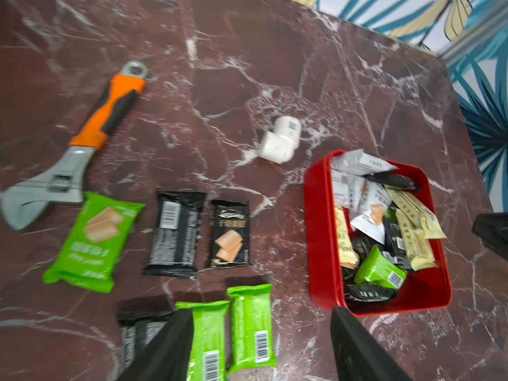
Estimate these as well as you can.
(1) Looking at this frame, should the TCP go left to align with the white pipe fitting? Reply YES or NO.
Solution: NO
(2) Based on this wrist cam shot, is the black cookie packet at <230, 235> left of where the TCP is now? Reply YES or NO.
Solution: YES
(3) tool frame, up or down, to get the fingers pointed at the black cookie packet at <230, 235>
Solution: down
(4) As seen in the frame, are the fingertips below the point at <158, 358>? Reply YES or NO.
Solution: NO
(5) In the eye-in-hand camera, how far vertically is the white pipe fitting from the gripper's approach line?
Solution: up: 16 millimeters
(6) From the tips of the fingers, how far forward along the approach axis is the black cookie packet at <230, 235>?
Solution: 137 millimeters
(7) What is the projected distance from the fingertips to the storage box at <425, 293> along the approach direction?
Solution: 159 millimeters
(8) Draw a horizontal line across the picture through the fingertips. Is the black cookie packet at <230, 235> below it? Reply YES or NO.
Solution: NO
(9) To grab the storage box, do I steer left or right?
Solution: right
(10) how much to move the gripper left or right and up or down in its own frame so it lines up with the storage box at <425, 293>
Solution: right: 240 millimeters, then down: 178 millimeters
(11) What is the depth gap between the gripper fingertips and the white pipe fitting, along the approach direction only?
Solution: 216 millimeters
